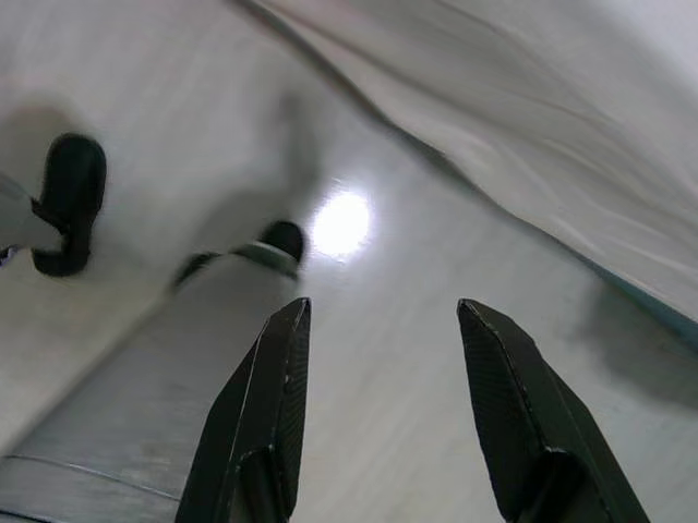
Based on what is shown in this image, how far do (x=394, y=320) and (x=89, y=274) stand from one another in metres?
0.44

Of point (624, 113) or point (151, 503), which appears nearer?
point (151, 503)

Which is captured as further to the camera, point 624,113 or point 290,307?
point 624,113

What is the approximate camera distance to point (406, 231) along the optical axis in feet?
2.07

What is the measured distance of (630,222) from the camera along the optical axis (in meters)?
0.29

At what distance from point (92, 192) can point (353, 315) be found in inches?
15.04

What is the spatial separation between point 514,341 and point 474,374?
0.052 ft

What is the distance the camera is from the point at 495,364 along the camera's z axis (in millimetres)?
85

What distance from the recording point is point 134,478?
108 millimetres

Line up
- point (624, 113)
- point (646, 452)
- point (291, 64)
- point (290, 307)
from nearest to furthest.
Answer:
point (290, 307) < point (624, 113) < point (291, 64) < point (646, 452)

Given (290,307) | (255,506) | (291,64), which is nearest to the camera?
(255,506)

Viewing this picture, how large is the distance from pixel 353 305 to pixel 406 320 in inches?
3.25

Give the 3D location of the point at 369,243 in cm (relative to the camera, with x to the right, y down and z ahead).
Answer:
(3.2, -1.7, 63.1)

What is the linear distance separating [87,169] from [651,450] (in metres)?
1.06

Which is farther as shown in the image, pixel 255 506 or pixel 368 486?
pixel 368 486

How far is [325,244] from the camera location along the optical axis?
2.058 ft

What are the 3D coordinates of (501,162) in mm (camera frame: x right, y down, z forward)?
(120, -72, 344)

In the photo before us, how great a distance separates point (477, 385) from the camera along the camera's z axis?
9.6 centimetres

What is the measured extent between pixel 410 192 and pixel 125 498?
0.55 metres

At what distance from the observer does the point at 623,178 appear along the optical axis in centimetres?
24.5

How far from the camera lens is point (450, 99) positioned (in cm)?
31.1

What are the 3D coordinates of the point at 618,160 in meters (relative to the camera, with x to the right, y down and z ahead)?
(0.144, -0.050, 0.232)

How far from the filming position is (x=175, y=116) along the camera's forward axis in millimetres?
578
